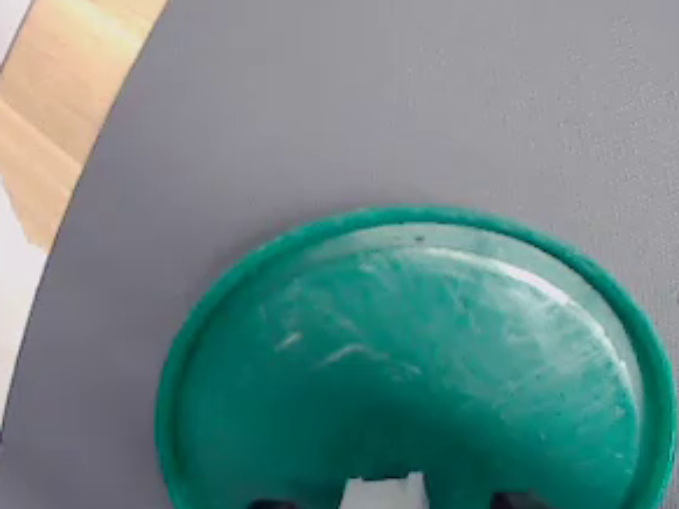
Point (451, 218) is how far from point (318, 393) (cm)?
3.5 centimeters

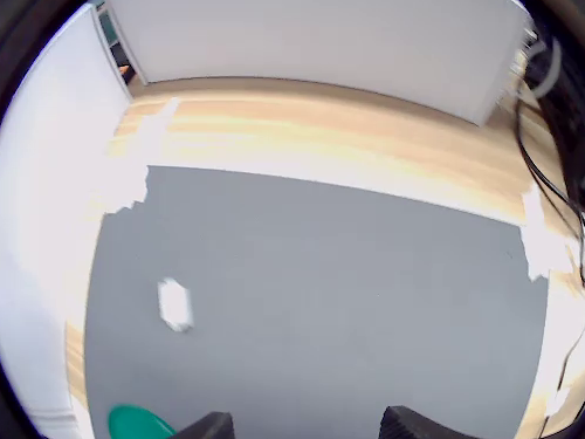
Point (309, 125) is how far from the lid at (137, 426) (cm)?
28.2 centimeters

